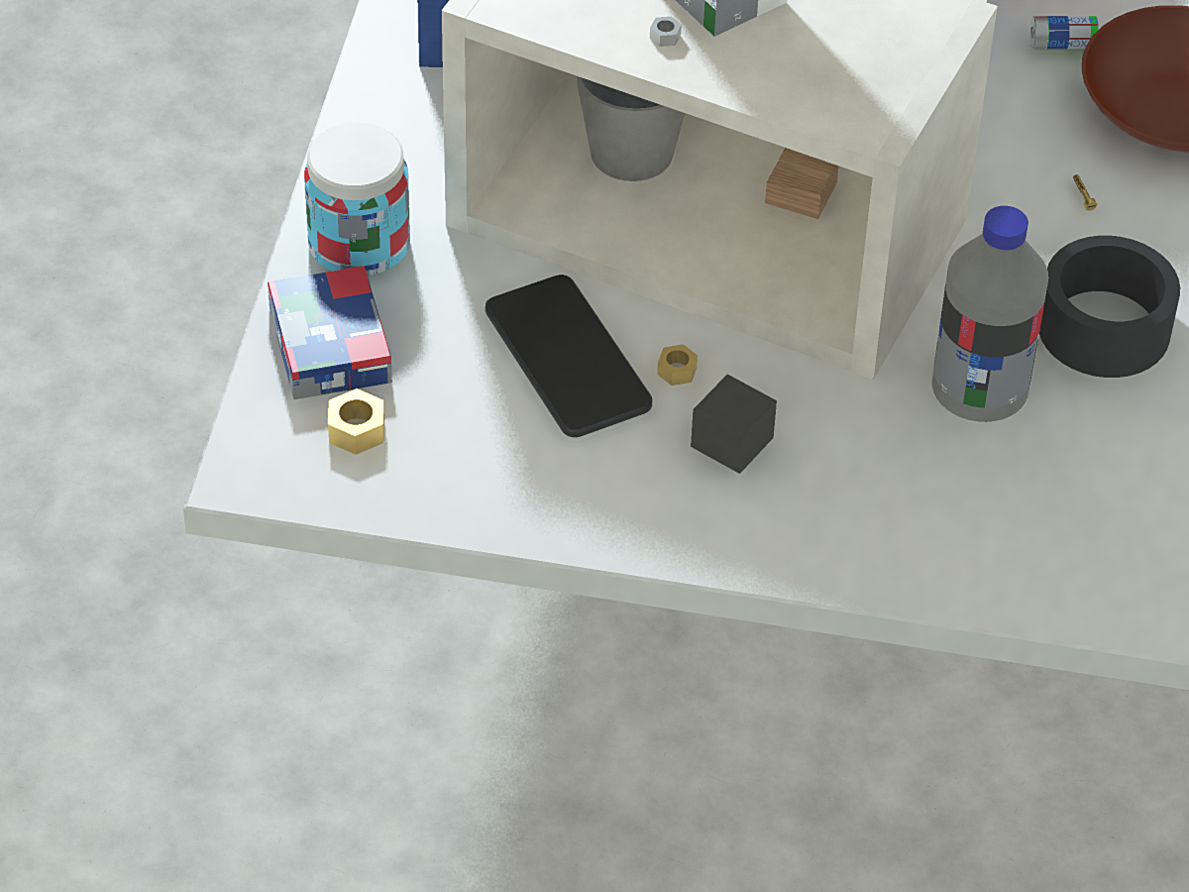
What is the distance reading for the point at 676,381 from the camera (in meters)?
2.42

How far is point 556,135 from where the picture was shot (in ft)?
8.43

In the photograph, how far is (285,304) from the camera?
2431 millimetres

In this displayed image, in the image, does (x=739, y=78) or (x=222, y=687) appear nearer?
(x=739, y=78)

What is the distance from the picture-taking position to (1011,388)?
2.39 metres

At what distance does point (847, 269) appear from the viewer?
2.48 meters

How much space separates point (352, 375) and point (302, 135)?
137.5cm

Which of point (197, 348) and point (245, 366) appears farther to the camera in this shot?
point (197, 348)

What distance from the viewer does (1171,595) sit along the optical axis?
7.570 ft

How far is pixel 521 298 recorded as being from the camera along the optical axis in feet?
8.10

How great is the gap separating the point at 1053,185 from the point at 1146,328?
0.20m

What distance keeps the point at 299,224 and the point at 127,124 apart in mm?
1270

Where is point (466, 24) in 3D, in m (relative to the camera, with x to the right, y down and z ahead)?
(-0.090, -0.295, 2.366)

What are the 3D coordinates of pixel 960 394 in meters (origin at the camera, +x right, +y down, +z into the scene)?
(0.260, -0.036, 2.395)

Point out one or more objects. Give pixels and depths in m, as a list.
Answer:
- nut [677, 372]: 2.416 m
- bottle [990, 320]: 2.330 m

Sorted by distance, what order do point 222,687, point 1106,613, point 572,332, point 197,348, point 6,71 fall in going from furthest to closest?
point 6,71 → point 197,348 → point 222,687 → point 572,332 → point 1106,613

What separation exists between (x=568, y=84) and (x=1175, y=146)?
466 millimetres

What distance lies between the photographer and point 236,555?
10.964ft
